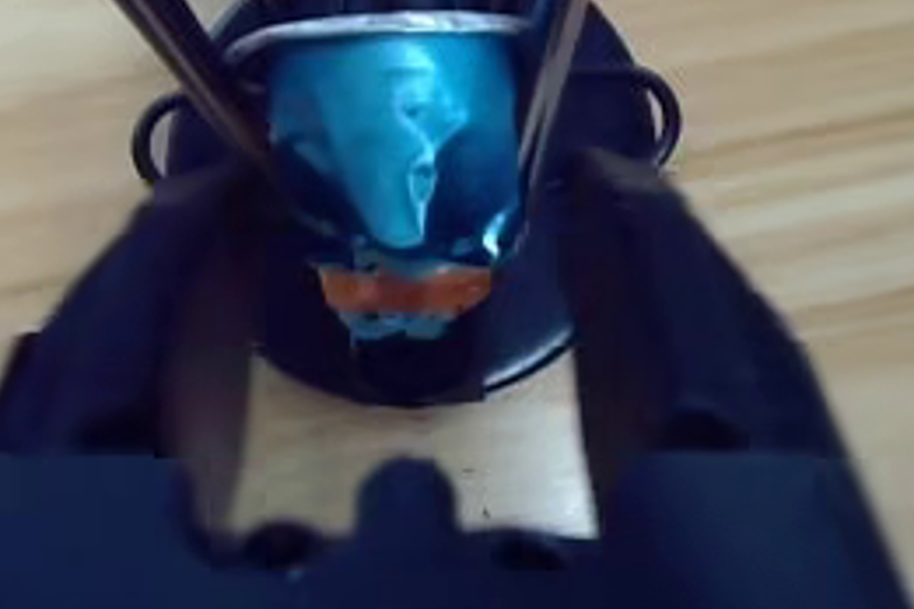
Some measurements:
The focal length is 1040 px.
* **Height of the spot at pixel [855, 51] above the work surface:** 0.000 meters
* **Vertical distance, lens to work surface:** 0.233 meters
